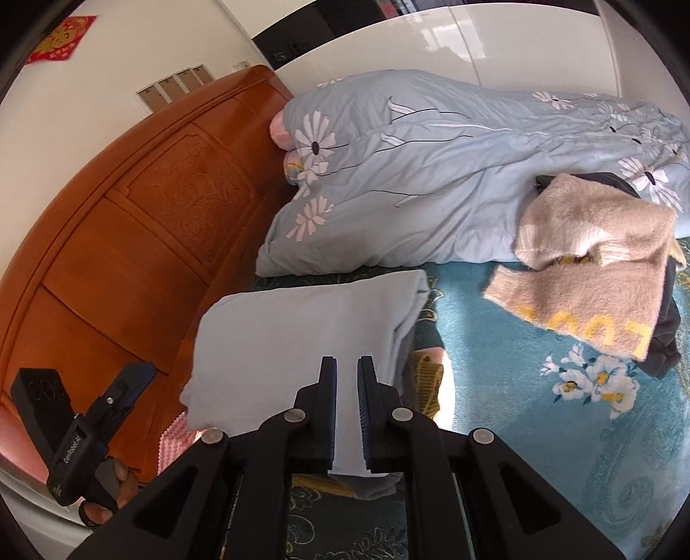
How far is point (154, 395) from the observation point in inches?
19.13

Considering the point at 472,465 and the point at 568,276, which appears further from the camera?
the point at 568,276

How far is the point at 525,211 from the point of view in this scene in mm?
396

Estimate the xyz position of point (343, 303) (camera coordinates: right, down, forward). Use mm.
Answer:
(0, 6, 226)

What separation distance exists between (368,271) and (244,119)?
75.6 cm

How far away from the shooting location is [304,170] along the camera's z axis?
0.832 metres

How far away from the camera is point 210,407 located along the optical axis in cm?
22.6

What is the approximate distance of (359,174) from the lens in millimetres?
657

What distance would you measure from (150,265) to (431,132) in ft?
2.557

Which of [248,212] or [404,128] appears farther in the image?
[248,212]

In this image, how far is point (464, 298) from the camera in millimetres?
443

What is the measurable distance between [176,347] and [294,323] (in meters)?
0.491

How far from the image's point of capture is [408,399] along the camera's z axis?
0.252 metres

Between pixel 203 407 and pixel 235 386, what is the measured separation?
53 mm

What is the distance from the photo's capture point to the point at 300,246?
61.0 cm

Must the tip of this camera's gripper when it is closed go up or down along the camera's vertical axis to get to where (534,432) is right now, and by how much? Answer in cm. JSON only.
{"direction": "down", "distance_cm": 15.6}

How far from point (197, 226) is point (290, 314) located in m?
0.543

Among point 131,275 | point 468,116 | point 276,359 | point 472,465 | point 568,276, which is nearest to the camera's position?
point 472,465

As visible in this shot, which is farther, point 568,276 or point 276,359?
point 568,276

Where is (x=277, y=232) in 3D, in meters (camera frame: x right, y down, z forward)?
(-0.179, -0.172, 0.684)

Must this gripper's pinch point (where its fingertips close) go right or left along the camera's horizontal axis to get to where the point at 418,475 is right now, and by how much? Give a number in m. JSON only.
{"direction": "right", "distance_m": 0.017}

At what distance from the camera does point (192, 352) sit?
585mm

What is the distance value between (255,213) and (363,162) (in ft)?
1.284

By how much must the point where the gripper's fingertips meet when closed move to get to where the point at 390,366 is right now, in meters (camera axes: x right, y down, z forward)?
(0.031, 0.012, 0.045)

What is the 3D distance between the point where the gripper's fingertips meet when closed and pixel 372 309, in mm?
83

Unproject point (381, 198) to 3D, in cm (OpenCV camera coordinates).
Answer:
(8.9, -23.0, 59.3)

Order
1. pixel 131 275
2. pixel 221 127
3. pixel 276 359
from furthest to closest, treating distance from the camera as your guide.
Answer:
pixel 221 127 > pixel 131 275 > pixel 276 359
